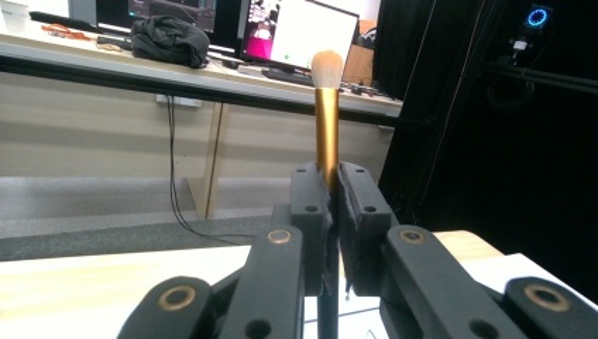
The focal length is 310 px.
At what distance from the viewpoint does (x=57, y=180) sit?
4.998 ft

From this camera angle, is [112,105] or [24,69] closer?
[24,69]

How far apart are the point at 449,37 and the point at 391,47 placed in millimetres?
945

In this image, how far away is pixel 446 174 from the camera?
58.46 inches

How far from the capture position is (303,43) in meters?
1.714

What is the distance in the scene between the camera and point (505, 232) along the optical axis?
1.230m

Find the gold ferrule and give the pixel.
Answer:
(325, 127)

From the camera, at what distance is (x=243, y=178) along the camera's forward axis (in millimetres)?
1729

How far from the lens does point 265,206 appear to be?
1826 mm

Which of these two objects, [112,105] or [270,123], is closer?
[112,105]

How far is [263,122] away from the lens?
4.873 feet

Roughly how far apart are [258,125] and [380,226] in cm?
143.9

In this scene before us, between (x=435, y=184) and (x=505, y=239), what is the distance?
0.396 meters

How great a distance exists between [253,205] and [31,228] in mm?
984

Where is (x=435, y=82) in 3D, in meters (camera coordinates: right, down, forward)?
(0.592, -0.378, 1.329)

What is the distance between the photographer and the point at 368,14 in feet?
7.444

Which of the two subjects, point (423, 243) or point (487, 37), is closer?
point (423, 243)

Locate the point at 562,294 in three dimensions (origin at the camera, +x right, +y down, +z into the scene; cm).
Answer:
(4.9, 2.3, 5.6)
